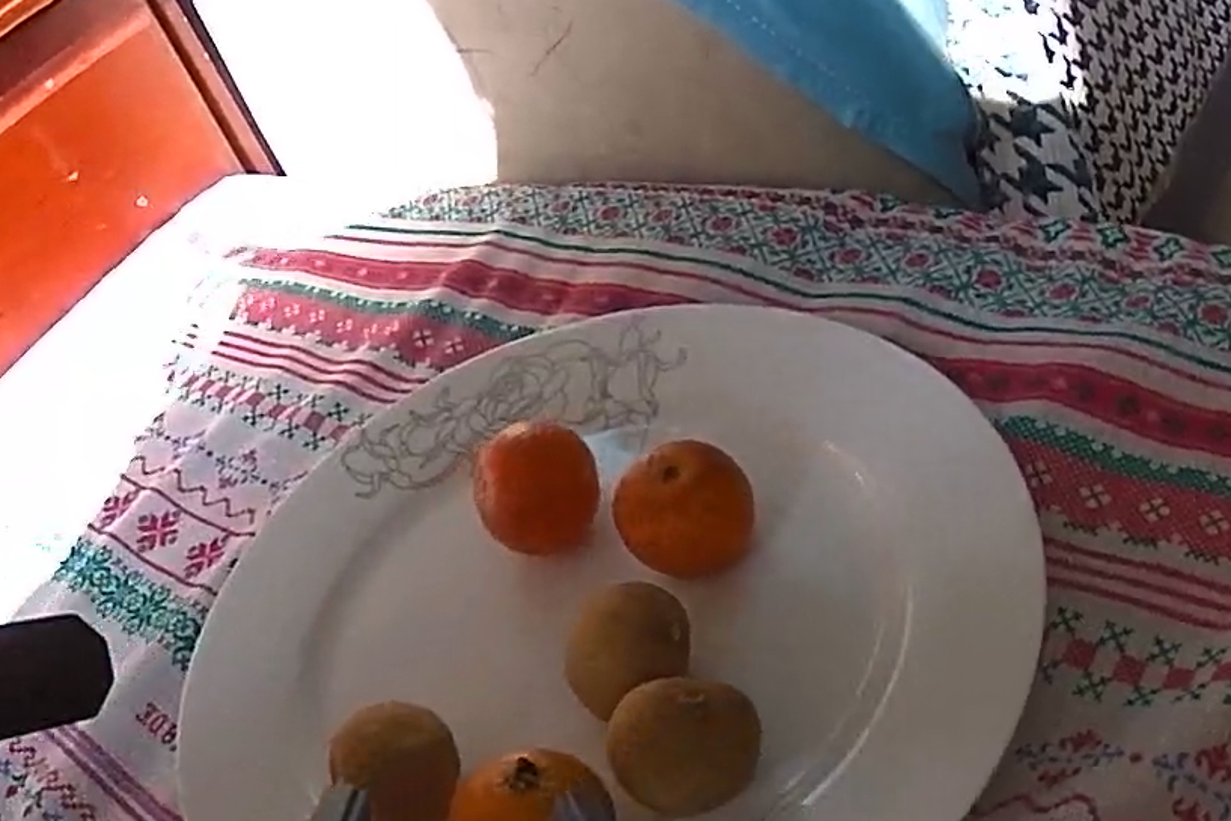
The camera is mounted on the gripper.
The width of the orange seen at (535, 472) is 2.9 centimeters.
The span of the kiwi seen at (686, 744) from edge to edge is 2.8 centimeters.
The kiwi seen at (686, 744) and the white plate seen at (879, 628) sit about 5.4 centimeters from each other.
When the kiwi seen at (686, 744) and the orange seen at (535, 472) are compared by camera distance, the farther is the orange.
